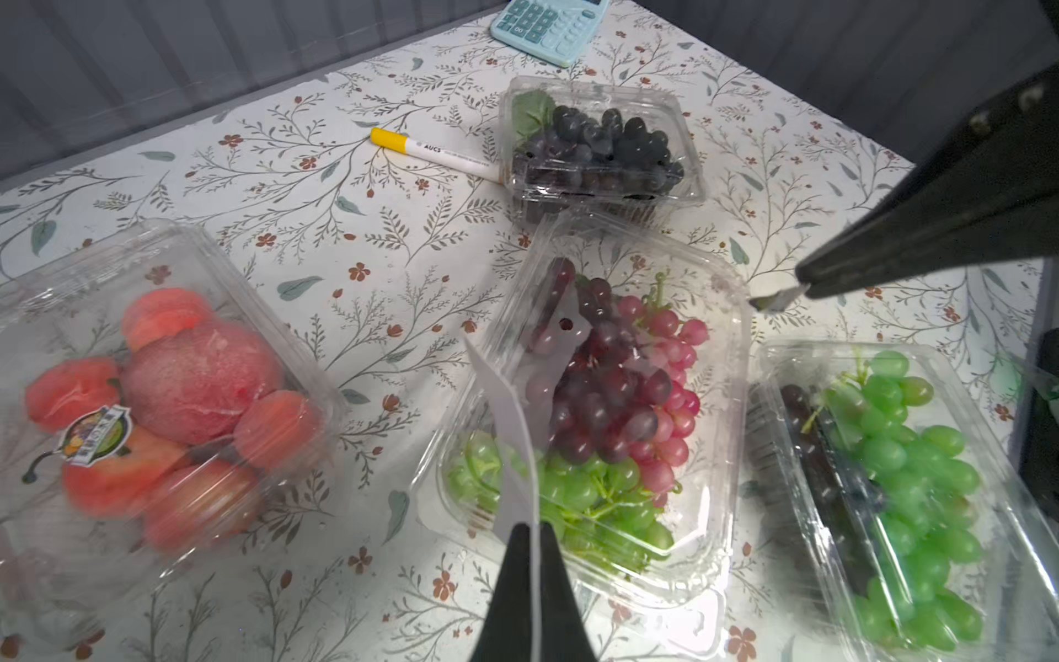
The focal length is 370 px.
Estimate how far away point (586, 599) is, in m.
0.217
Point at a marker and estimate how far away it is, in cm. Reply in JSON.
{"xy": [384, 139], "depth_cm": 36.2}
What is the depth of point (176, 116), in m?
0.380
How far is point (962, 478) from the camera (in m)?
0.217
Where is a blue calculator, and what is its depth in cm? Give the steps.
Location: (549, 28)
Endpoints: (491, 33), (593, 33)
Apparent span = 593 - 491 = 102 px
Actual span ~ 13.4 cm
Distance = focal length * actual span / apparent span = 370 * 13.4 / 102 = 48.6 cm
